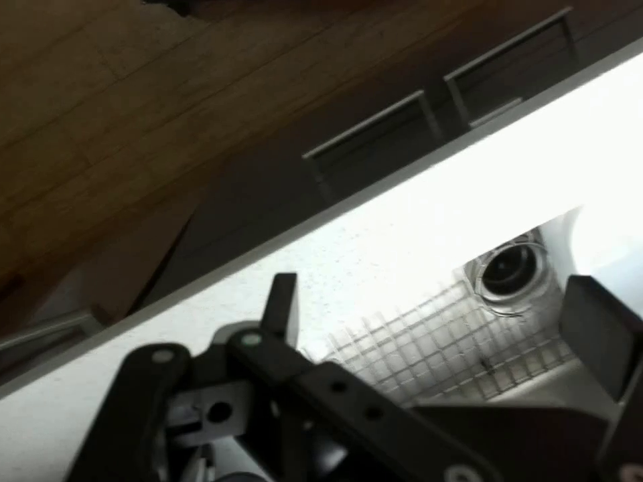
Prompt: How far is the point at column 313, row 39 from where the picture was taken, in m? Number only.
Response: 1.24

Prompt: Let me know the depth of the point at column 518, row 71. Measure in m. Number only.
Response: 0.53

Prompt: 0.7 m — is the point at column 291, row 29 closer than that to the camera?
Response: Nope.

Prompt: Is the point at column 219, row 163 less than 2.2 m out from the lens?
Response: Yep.

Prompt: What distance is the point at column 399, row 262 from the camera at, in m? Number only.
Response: 0.44

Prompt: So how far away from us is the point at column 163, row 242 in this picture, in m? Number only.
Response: 0.74

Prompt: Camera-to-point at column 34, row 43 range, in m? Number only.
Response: 1.21

